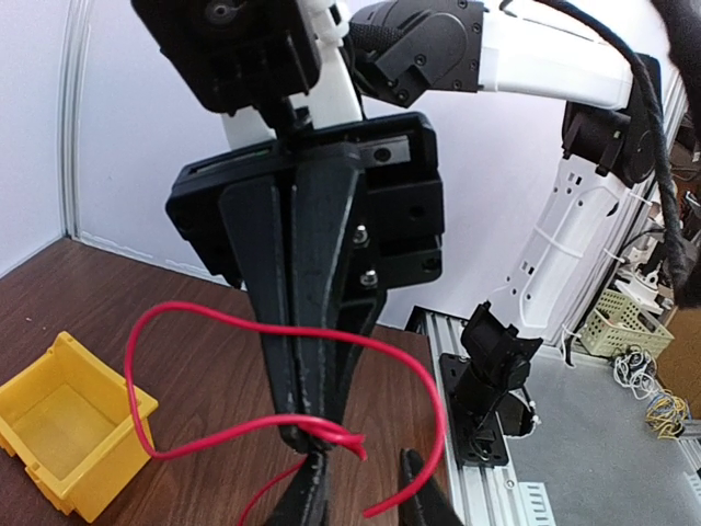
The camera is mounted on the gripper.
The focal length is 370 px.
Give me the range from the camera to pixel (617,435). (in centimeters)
45.7 centimetres
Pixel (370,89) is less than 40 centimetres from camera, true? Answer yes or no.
yes
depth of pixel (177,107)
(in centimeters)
50.0 centimetres
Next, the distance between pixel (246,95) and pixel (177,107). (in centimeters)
53.6 centimetres
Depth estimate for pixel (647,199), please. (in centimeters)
49.5 centimetres
